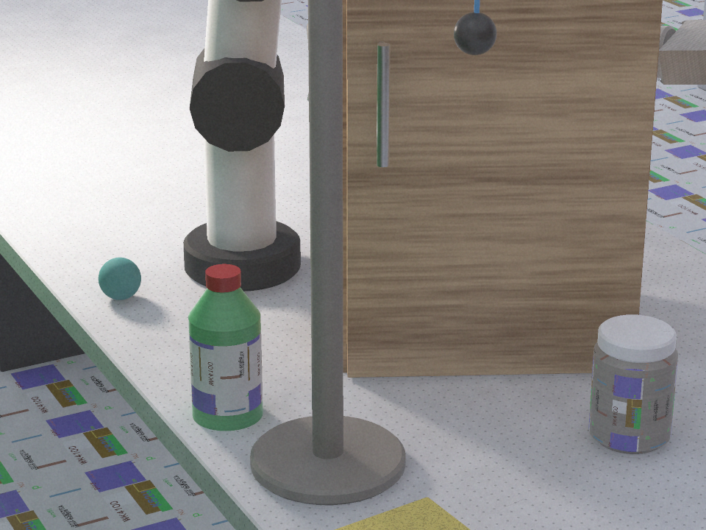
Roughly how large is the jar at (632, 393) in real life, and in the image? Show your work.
Physical span: about 11.7 cm
Edge pixels: (628, 453), (638, 315)
Span in pixels = sqrt((638 - 628)^2 + (453 - 315)^2) = 138 px
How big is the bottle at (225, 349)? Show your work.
Physical span: about 14.5 cm
Edge pixels: (223, 264), (227, 430)
Span in pixels = sqrt((227 - 223)^2 + (430 - 264)^2) = 166 px
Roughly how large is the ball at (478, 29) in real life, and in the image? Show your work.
Physical span: about 3.0 cm
Edge pixels: (460, 48), (490, 18)
Span in pixels = sqrt((490 - 460)^2 + (48 - 18)^2) = 42 px
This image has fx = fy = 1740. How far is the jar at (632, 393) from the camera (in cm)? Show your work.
Distance = focal length * physical span / span in pixels = 1740 * 11.7 / 138 = 147.5 cm
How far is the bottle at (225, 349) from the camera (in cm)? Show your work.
Distance = focal length * physical span / span in pixels = 1740 * 14.5 / 166 = 152.0 cm
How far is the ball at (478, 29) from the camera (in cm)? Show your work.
Distance = focal length * physical span / span in pixels = 1740 * 3.0 / 42 = 124.3 cm
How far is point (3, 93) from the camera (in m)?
2.343
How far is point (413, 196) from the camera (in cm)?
151.9
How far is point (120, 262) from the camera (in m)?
1.728
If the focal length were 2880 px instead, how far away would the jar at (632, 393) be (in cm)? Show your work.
Distance = focal length * physical span / span in pixels = 2880 * 11.7 / 138 = 244.2 cm
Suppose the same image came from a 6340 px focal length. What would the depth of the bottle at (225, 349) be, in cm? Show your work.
Distance = focal length * physical span / span in pixels = 6340 * 14.5 / 166 = 553.8 cm
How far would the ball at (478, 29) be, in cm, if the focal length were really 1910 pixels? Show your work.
Distance = focal length * physical span / span in pixels = 1910 * 3.0 / 42 = 136.4 cm
